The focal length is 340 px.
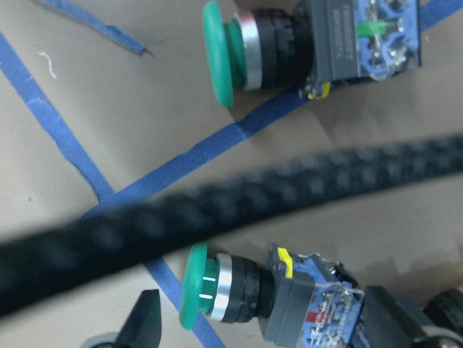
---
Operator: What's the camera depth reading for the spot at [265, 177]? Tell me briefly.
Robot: That's 160 mm.
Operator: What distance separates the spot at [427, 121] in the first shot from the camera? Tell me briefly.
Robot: Roughly 157 mm.
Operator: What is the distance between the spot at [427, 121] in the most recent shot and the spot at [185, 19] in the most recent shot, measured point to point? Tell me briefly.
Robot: Looks like 120 mm.
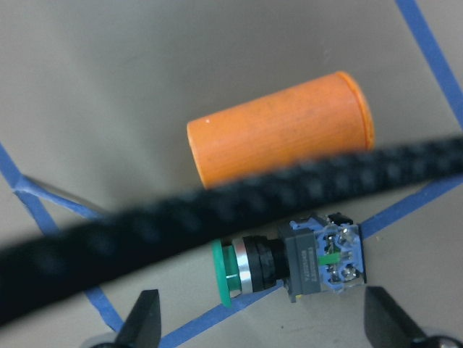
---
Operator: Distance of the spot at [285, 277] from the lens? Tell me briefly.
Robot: I'd estimate 177 mm.
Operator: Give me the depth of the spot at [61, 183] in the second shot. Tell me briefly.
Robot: The spot at [61, 183] in the second shot sits about 194 mm away.
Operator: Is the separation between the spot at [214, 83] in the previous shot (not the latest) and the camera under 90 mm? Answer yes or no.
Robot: no
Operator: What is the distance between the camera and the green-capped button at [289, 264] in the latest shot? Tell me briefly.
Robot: Its depth is about 171 mm.
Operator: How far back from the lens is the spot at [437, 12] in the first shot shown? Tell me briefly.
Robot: It's 147 mm away.
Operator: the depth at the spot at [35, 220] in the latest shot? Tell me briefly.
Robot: It's about 196 mm away.
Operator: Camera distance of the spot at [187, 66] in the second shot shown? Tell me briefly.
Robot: Looks like 187 mm.
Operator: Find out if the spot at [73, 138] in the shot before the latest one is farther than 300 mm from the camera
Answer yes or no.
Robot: no
